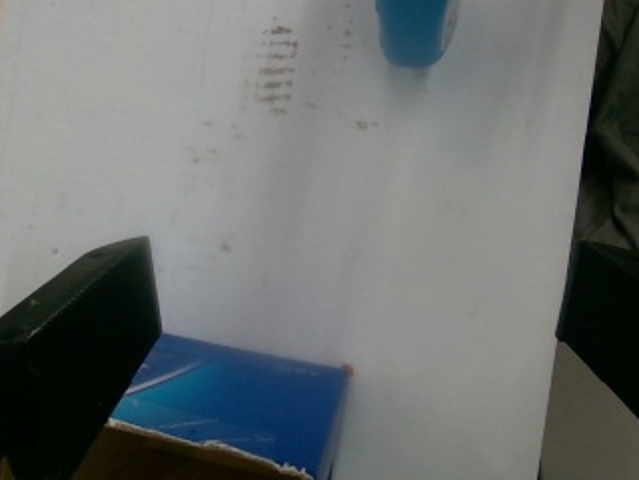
Is it more than 30 in from the camera to the point at (300, 253)? Answer yes or no. Answer: No.
Work out how far the point at (88, 59) is from the camera's viewpoint. No need to be exact. Answer: Approximately 15 in.
What is the distance between the point at (380, 389) and the point at (458, 285), measured point to point? No need to be exact. Answer: Approximately 4 in.
What depth does the camera see the point at (380, 389) at? No need to be exact. Answer: Approximately 13 in.
